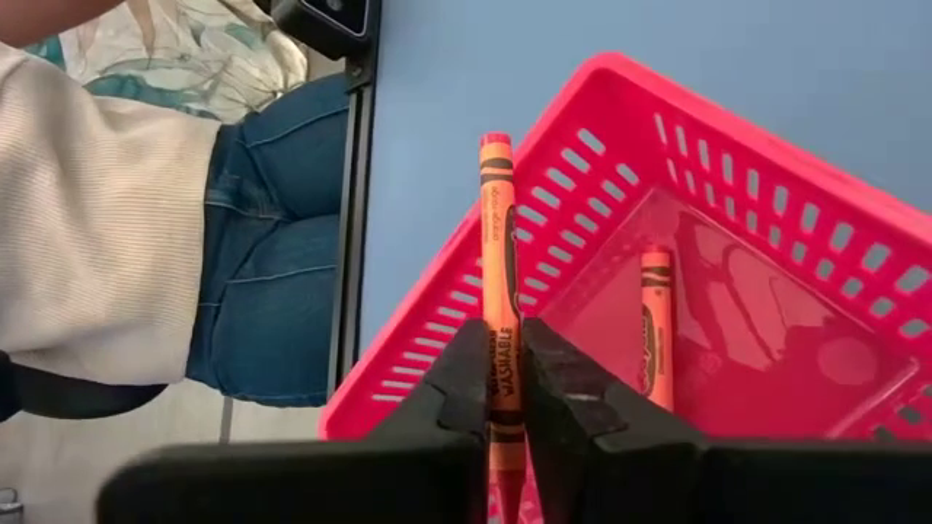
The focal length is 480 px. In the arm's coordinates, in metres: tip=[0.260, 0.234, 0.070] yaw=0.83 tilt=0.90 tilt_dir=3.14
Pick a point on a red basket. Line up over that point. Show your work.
Red basket: pixel (759, 189)
Spot straight below the gripper: (626, 355)
Offset right in the picture ≈ 0.050 m
Offset up in the picture ≈ 0.035 m
Picture right, in the arm's axes = (cos(yaw), sin(yaw)) = (cos(0.83), sin(0.83)) = (0.675, 0.738)
Picture up, in the arm's axes = (-sin(yaw), cos(yaw)) = (-0.738, 0.675)
Move = offset right × picture right + offset up × picture up = 0.050 × (0.675, 0.738) + 0.035 × (-0.738, 0.675) = (0.008, 0.061) m
Target = tip + move = (0.260, 0.234) + (0.008, 0.061) = (0.268, 0.295) m
Length of the move = √(0.008² + 0.061²) = 0.062 m
Lined up to begin with (within 0.02 m)? 0.062 ≥ 0.02, so no
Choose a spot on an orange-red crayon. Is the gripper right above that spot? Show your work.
Orange-red crayon: pixel (500, 248)
Spot straight below the gripper: (626, 355)
Offset right in the picture ≈ 0.004 m
Offset up in the picture ≈ 0.019 m
Picture right, in the arm's axes = (cos(yaw), sin(yaw)) = (cos(0.83), sin(0.83)) = (0.675, 0.738)
Picture up, in the arm's axes = (-sin(yaw), cos(yaw)) = (-0.738, 0.675)
Move = offset right × picture right + offset up × picture up = 0.004 × (0.675, 0.738) + 0.019 × (-0.738, 0.675) = (-0.011, 0.016) m
Target = tip + move = (0.260, 0.234) + (-0.011, 0.016) = (0.249, 0.250) m
Length of the move = √((-0.011)² + 0.016²) = 0.019 m
Lined up (within 0.02 m)? 0.019 < 0.02, so yes
